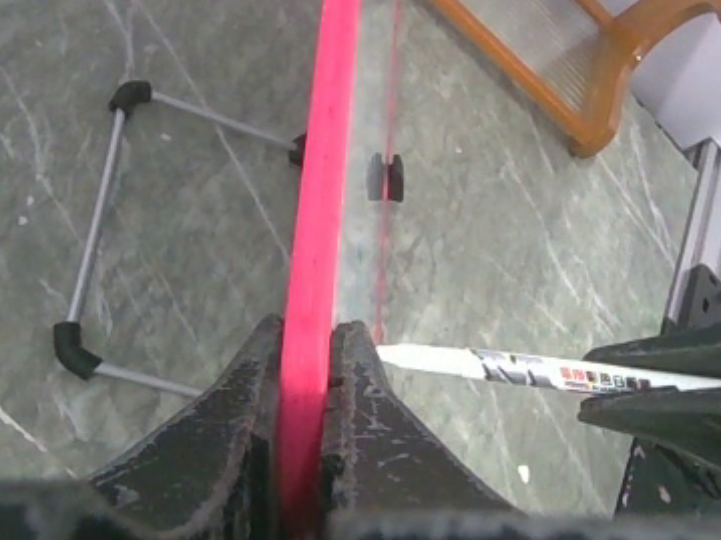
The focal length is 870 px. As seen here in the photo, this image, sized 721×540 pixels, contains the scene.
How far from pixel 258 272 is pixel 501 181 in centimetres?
23.1

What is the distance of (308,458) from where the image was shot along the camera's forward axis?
0.104m

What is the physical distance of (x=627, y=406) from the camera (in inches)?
10.96

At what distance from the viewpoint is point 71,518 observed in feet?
0.118

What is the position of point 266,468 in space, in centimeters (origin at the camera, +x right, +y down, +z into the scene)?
(-1.0, 2.1, 9.1)

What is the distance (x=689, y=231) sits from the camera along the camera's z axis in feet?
2.444

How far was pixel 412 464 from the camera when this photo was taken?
8.7 centimetres

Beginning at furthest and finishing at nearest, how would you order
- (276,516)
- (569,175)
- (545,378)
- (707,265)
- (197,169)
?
(707,265)
(569,175)
(197,169)
(545,378)
(276,516)

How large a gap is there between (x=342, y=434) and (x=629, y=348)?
216 millimetres

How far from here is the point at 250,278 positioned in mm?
434

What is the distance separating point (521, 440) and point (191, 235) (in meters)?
0.231

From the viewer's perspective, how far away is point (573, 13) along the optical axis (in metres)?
0.765

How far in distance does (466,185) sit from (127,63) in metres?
0.240

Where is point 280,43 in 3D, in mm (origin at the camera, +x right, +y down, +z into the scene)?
(-48, -136, 514)

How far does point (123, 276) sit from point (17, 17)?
13.7cm

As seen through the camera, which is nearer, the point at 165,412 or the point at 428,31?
the point at 165,412

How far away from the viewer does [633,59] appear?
70.9 cm

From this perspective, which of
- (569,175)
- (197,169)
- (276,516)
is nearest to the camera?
(276,516)

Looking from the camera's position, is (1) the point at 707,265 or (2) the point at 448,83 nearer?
(2) the point at 448,83

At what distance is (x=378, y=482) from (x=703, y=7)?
677mm

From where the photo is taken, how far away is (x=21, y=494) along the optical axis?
3.6 centimetres

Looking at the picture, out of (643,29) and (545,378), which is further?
(643,29)

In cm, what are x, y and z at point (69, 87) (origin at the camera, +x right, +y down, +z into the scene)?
(-13.9, -8.8, 40.9)
